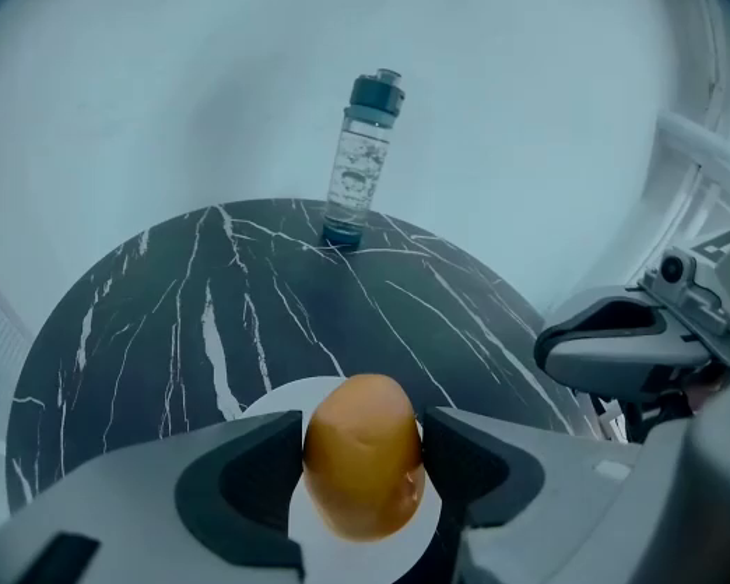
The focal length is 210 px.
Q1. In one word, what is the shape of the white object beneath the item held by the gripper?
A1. Round

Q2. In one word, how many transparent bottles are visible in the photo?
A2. One

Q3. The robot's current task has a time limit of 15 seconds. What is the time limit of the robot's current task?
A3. The time limit of the current task is 15 seconds.

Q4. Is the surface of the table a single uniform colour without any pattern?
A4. No, it has white veins.

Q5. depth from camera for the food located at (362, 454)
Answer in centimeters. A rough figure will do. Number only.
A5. 7

